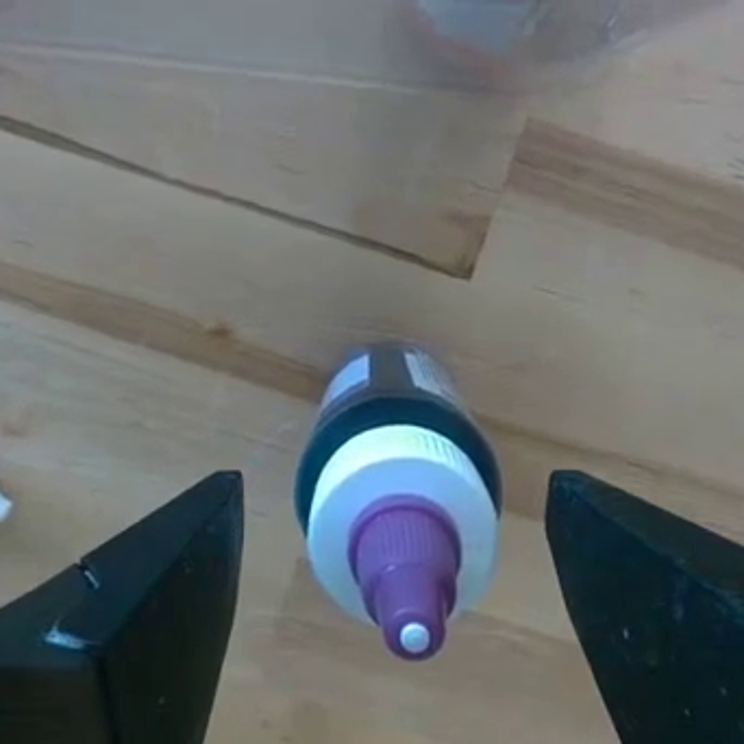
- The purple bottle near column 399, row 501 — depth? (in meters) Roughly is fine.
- 0.09 m from the camera.
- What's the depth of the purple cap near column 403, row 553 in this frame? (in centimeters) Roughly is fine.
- 9 cm from the camera.
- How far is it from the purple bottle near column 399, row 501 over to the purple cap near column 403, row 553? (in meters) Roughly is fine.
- About 0.01 m apart.
